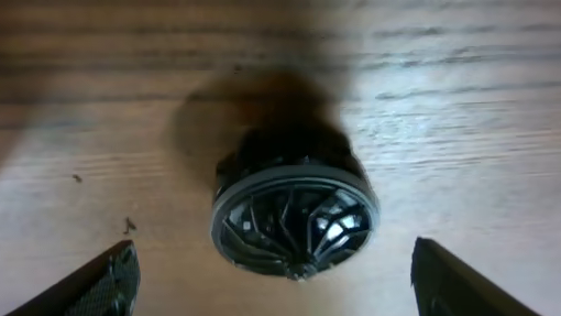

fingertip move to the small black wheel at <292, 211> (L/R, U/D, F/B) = 7 mm right, 9 mm up, 8 mm forward
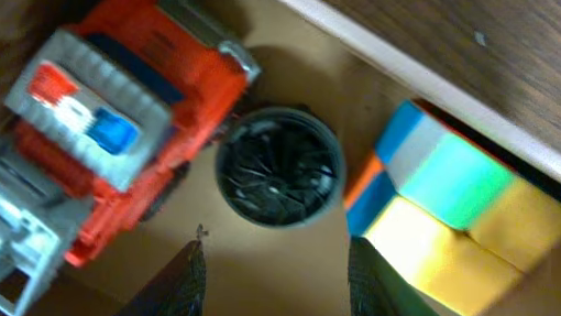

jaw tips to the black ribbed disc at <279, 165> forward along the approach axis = 50 mm
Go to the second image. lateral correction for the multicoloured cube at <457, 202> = Right
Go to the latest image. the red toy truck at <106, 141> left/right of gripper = Left
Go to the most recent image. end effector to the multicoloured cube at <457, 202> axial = 19 mm
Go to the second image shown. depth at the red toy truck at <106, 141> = 95 mm
